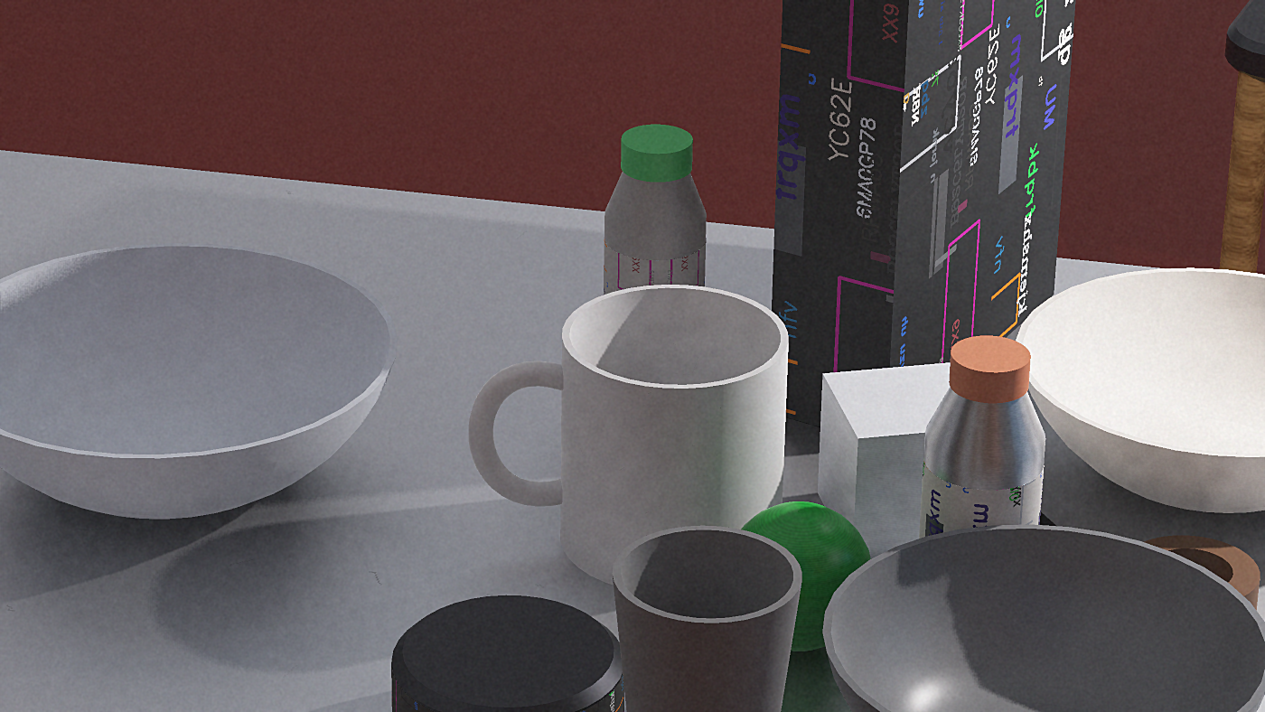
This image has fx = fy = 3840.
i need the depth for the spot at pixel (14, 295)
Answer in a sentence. Its depth is about 1.61m.
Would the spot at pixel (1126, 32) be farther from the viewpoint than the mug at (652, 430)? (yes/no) Yes
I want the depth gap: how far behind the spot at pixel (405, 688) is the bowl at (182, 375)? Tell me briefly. by 0.25m
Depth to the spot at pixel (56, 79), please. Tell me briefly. Looks like 3.88m.
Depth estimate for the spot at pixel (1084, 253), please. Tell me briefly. About 3.56m from the camera.
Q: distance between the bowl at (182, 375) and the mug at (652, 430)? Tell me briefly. Somewhere around 0.26m.
